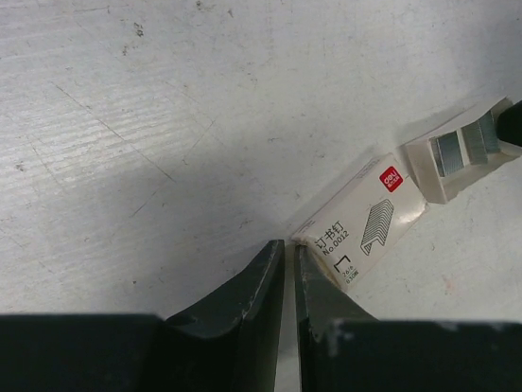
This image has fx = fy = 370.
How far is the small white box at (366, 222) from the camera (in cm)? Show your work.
Physical span ~ 3.1 cm
Edge pixels: (338, 192), (390, 247)
Apparent span = sqrt((390 - 338)**2 + (247 - 192)**2) = 76 px
Depth = focal length * physical span / apparent span = 370 * 3.1 / 76 = 15.1 cm
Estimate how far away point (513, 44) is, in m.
0.194
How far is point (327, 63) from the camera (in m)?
0.155
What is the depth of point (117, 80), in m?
0.126
